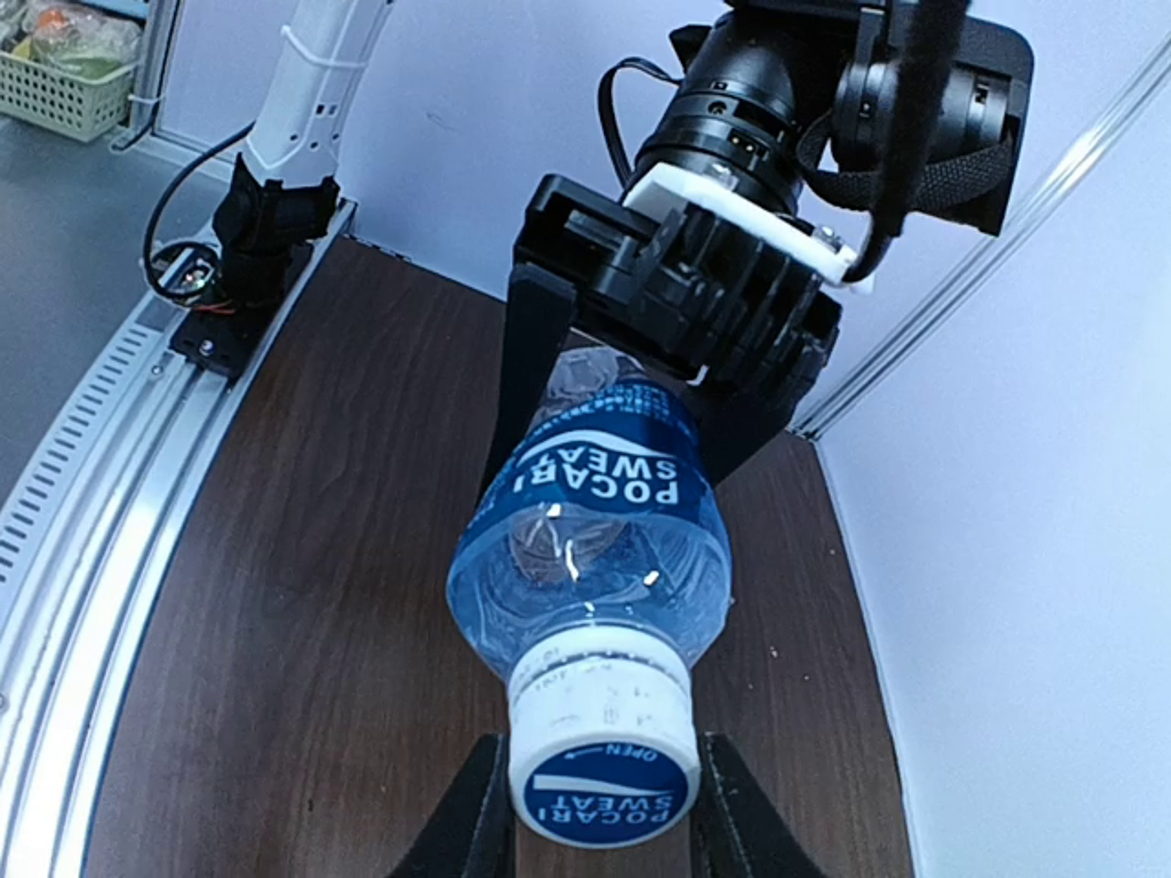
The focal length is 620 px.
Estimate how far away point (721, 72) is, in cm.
18.2
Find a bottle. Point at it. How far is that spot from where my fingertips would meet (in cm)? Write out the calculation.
Where the fingertips would meet: at (604, 767), depth ≈ 9.2 cm
Bottle: at (597, 522), depth ≈ 11.6 cm
Ahead = object depth - fingertip depth = 11.6 - 9.2 = 2.4 cm
Right of the fingertips ≈ -0.1 cm
Down from the fingertips ≈ -3.8 cm
Total distance = √(ahead² + right² + down²) = √(2.4² + (-0.1)² + (-3.8)²) = 4.5 cm
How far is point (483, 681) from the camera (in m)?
0.408
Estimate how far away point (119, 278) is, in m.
0.428
